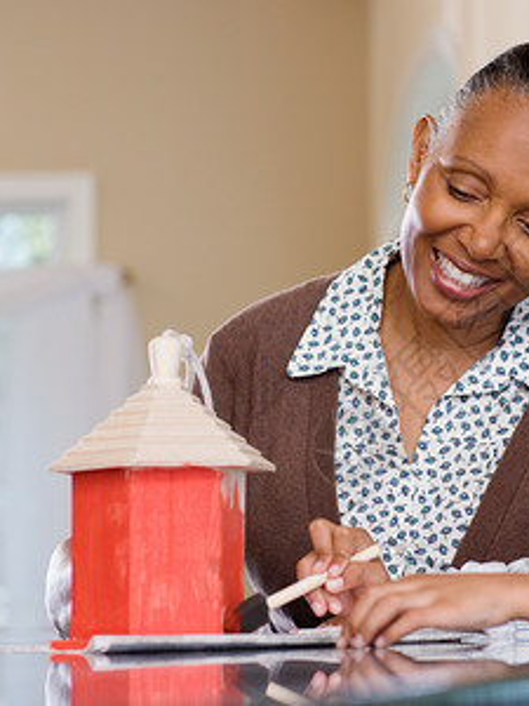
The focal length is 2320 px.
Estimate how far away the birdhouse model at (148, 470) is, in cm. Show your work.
Opposite edges: (166, 331), (166, 634)
Real size ~ 19.0 cm
Size in the image = 634 - 331 = 303 px
Distance from the camera = focal length * real size / size in the image = 2320 * 19.0 / 303 = 145.5 cm
